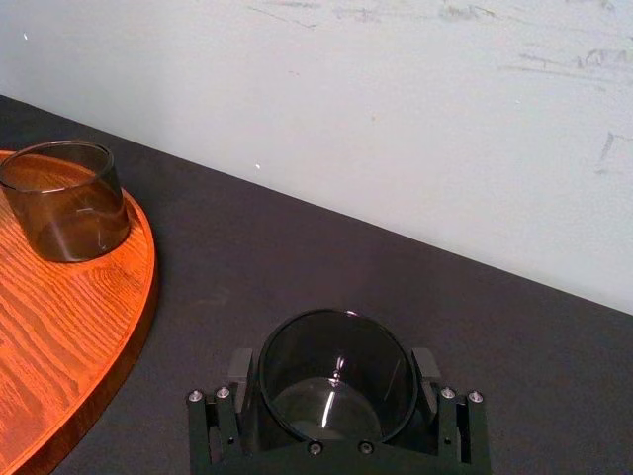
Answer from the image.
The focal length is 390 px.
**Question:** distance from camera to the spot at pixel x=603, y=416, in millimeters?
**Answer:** Roughly 221 mm from the viewpoint.

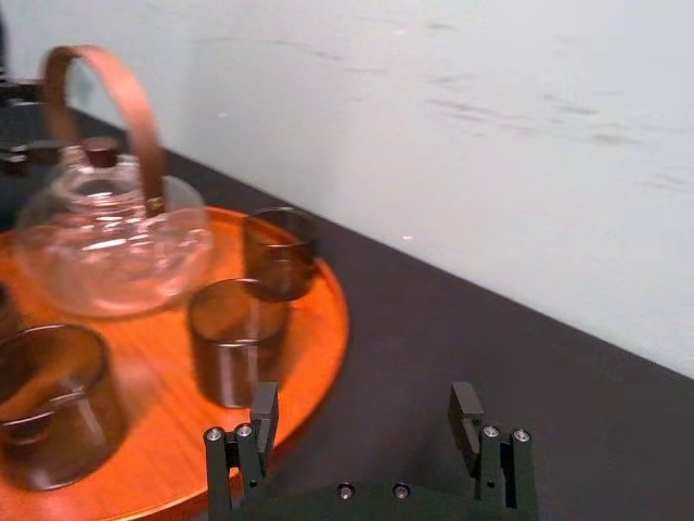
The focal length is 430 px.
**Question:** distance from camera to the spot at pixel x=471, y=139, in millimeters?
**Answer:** Roughly 398 mm from the viewpoint.

